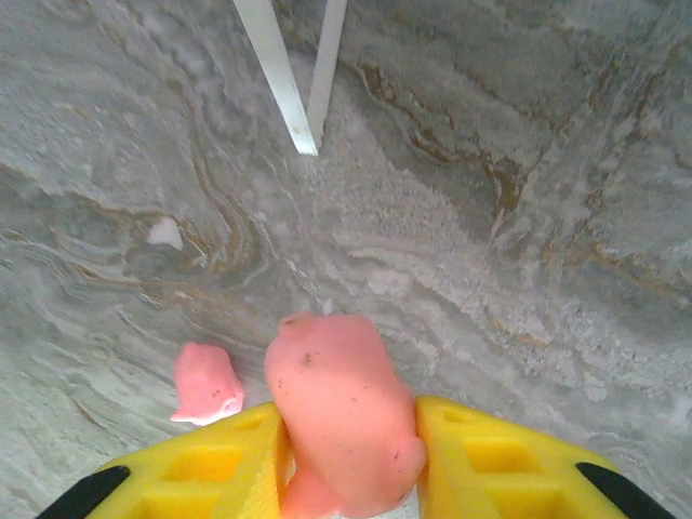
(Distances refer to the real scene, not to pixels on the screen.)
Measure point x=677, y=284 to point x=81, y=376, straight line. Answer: 340 millimetres
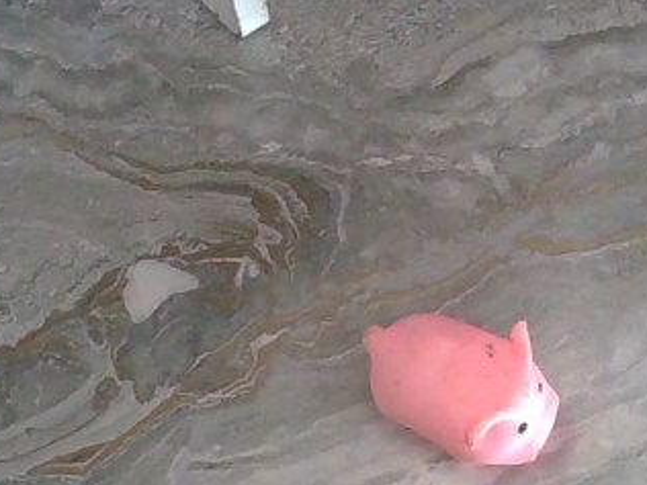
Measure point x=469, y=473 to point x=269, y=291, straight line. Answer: 74 millimetres
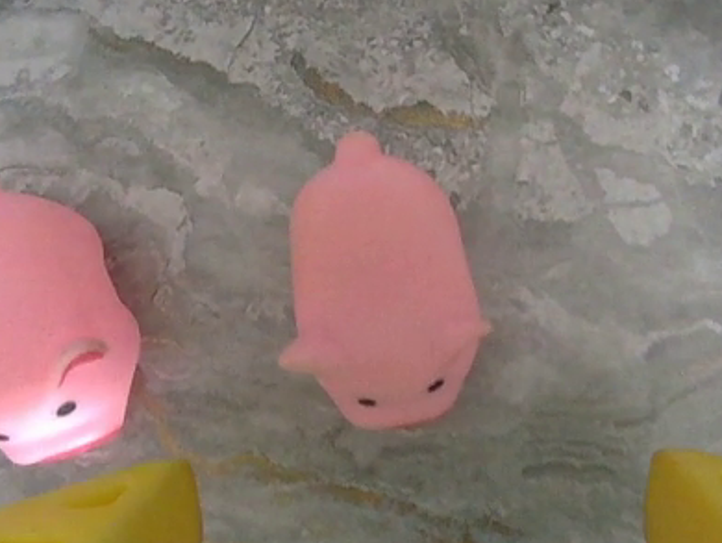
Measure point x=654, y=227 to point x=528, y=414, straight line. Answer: 43 millimetres
